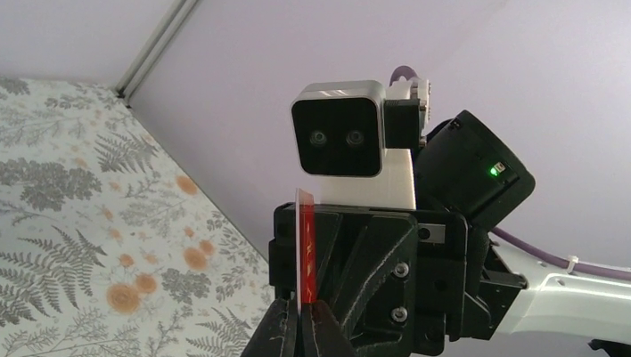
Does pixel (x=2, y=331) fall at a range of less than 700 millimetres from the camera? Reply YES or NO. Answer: YES
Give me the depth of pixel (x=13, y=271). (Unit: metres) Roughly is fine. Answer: Estimated at 0.37 metres.
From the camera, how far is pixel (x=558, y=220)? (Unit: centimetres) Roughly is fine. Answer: About 66 centimetres from the camera.
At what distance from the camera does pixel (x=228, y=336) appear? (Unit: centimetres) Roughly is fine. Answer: Approximately 52 centimetres.
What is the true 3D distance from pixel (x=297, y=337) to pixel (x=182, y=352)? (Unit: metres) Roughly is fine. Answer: Around 0.44 metres.
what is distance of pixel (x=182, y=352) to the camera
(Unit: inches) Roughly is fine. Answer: That's 18 inches.
